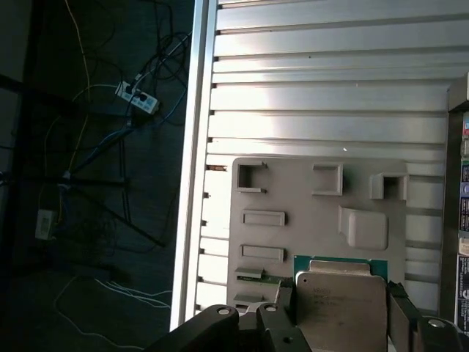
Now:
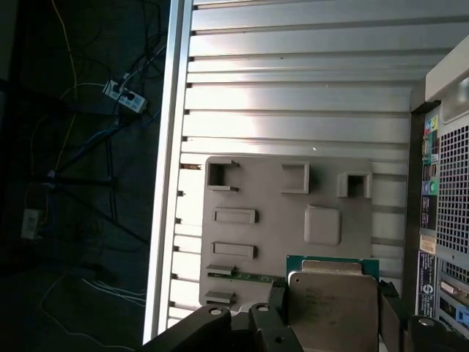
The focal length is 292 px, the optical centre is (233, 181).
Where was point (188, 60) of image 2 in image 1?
[213, 60]
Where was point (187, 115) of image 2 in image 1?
[212, 116]
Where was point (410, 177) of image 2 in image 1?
[447, 178]
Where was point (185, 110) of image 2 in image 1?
[210, 110]
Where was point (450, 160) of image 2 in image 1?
out of view
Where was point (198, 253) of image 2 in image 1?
[225, 256]
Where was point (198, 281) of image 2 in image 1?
[225, 284]
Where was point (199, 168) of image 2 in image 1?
[225, 169]
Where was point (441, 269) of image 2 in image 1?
out of view
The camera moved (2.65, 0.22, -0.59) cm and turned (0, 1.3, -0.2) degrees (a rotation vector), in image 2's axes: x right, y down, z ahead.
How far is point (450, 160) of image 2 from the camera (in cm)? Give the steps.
Match in image 1: out of view, so can't triangulate
Depth by eye: about 25.7 cm
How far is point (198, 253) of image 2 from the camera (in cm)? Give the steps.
Match in image 1: (225, 256)
Lens distortion: small
With the camera's turn undone = (225, 256) rotated by (0, -1.3, 0.2) degrees = (218, 256)
Disparity in x = 218 - 198 = 20 px
Pixels from centre = 218 - 233 = -15 px
Depth = (focal length * move right - pixels from centre * move ahead) / disparity = (292 * 2.65 - (-15) * (-0.59)) / 20 = (773.8 - 8.85) / 20 = 764.95 / 20 = 38.2 cm
